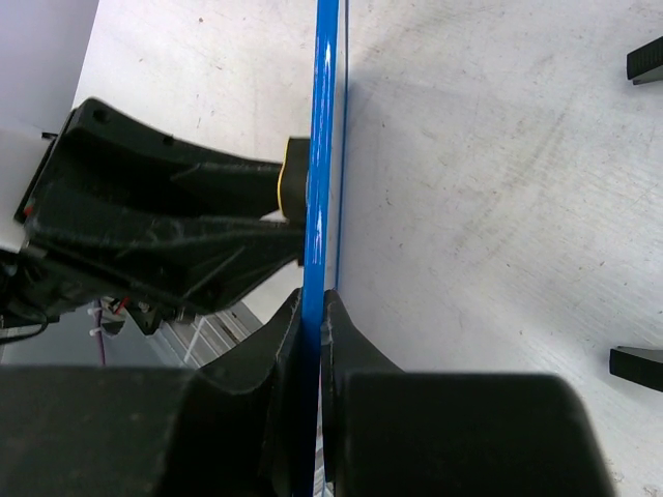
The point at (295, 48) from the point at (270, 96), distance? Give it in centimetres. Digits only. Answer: 4.6
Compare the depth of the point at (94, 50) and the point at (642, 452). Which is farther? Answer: point at (94, 50)
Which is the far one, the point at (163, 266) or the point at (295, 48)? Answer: point at (295, 48)
